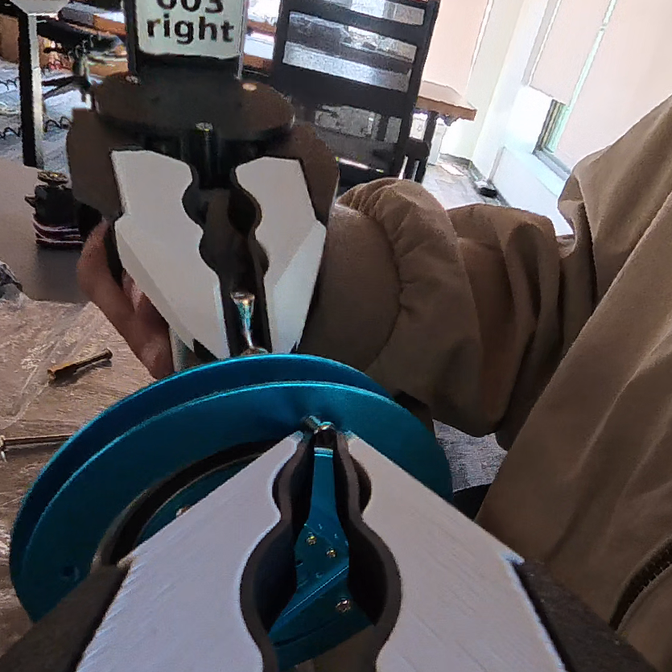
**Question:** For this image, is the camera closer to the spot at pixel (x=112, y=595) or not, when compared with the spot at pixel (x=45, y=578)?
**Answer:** Yes

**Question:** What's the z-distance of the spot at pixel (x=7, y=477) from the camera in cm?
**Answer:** 26.7

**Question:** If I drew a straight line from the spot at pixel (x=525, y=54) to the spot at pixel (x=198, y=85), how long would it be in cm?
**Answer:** 568.0

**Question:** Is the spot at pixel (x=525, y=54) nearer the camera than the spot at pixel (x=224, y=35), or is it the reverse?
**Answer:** spot at pixel (x=224, y=35)

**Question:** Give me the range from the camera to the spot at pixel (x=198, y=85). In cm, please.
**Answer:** 28.0

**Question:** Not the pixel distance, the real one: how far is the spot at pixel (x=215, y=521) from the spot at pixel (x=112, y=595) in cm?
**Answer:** 2.1

